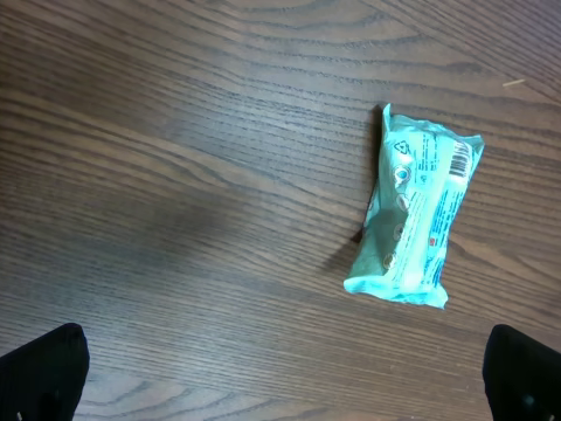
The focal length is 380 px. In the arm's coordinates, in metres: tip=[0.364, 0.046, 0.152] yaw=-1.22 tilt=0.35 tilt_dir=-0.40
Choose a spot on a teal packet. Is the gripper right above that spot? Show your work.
Teal packet: pixel (430, 157)
Going straight down, the gripper lands at: (219, 214)
Offset right in the picture: about 0.130 m
Offset up in the picture: about 0.039 m
Picture right, in the arm's axes = (cos(yaw), sin(yaw)) = (cos(-1.22), sin(-1.22)) = (0.344, -0.939)
Picture up, in the arm's axes = (-sin(yaw), cos(yaw)) = (0.939, 0.344)
Move = offset right * picture right + offset up * picture up = 0.130 * (0.344, -0.939) + 0.039 * (0.939, 0.344) = (0.081, -0.109) m
New position = tip + move = (0.364, 0.046) + (0.081, -0.109) = (0.445, -0.063) m
Length of the move = sqrt(0.081^2 + (-0.109)^2) = 0.136 m
Lined up (within 0.02 m)? 0.136 >= 0.02, so no
